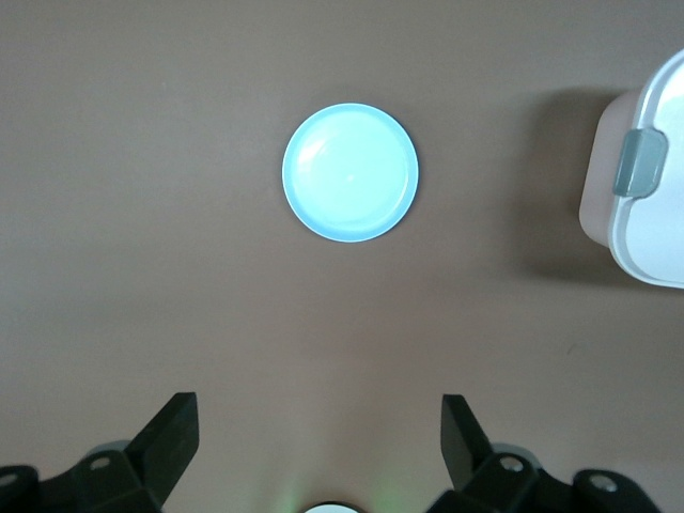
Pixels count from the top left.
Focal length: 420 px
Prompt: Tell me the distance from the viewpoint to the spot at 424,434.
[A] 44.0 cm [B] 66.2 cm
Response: B

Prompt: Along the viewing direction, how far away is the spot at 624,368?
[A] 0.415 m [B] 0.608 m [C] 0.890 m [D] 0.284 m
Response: B

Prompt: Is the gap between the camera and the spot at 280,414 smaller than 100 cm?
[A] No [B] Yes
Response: B

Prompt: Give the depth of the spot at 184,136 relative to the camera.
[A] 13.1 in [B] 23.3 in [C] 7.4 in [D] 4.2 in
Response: B

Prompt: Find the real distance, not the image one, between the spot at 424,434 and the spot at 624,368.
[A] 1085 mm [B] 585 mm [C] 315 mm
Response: C

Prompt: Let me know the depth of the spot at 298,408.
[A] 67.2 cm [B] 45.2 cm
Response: A

